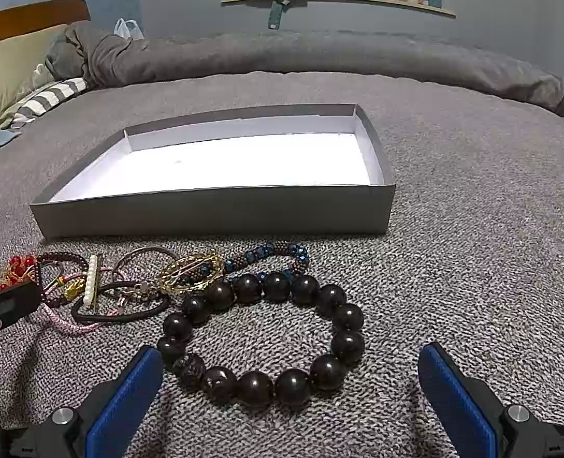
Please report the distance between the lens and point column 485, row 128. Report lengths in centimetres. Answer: 40.4 cm
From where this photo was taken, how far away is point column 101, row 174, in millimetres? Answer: 319 mm
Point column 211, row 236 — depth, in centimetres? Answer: 20.7 cm
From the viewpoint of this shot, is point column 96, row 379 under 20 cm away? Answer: yep
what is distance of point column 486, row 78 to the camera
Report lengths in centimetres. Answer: 63.9 cm
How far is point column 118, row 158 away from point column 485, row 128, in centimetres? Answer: 52.0 cm
